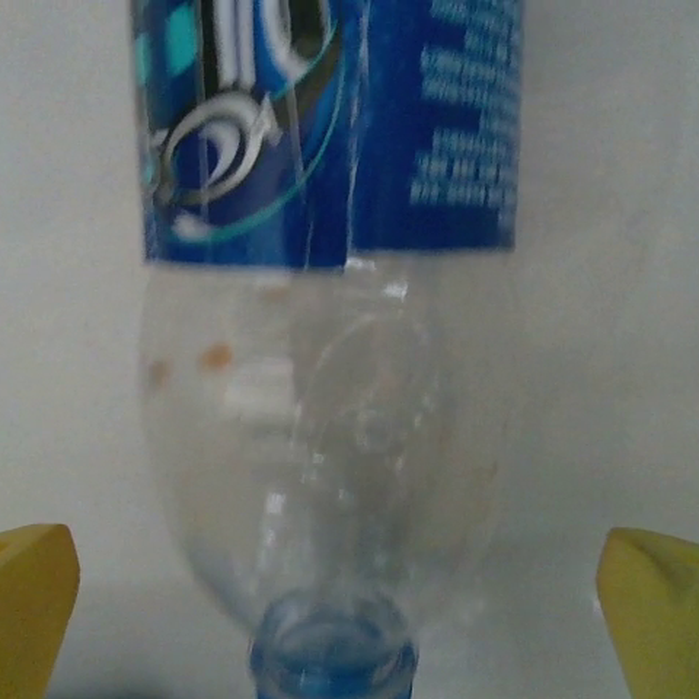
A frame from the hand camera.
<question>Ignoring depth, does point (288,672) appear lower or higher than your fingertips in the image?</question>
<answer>Lower</answer>
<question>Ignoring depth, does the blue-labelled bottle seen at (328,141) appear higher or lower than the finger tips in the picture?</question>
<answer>Higher</answer>
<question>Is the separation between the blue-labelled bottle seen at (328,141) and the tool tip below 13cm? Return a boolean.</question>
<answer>True</answer>
